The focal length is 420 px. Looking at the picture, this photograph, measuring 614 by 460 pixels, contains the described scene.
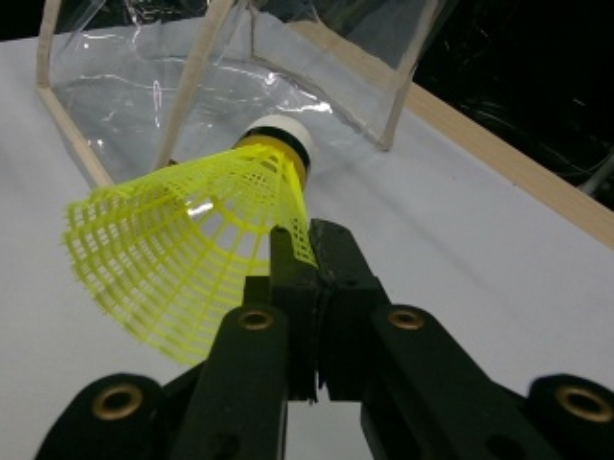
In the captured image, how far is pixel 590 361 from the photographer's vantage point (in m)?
0.281

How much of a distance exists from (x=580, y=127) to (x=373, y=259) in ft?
5.976

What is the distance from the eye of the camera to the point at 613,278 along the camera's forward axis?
33.9cm

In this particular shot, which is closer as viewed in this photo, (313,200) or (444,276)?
(444,276)

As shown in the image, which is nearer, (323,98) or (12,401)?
(12,401)

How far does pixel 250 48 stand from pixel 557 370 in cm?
41.3

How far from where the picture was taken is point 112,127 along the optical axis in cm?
33.4

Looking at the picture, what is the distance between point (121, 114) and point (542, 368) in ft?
1.204

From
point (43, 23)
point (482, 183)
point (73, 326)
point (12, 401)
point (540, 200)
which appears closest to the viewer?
point (12, 401)

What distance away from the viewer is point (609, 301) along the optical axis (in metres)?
0.321

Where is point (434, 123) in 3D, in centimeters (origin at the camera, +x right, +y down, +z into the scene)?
(14.4, -12.1, 48.8)

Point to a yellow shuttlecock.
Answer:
(192, 250)

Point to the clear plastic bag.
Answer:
(250, 66)

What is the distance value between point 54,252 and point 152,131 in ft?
0.458

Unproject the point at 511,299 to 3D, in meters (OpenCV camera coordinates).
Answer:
(0.142, 0.049, 0.303)

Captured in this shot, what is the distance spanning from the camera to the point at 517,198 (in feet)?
1.266

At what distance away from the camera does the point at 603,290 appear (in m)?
0.328

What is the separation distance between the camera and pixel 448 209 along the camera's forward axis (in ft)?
1.166

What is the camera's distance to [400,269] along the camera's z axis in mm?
300
